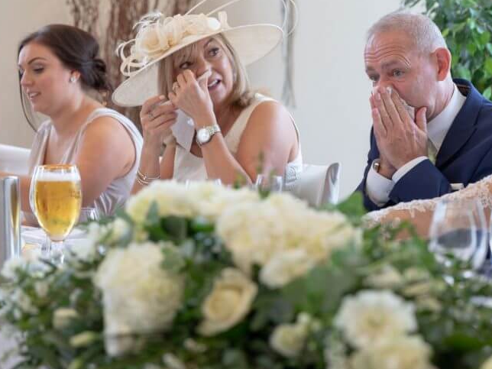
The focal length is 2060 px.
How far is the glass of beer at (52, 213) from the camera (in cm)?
405.9
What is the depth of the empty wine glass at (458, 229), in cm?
332.6
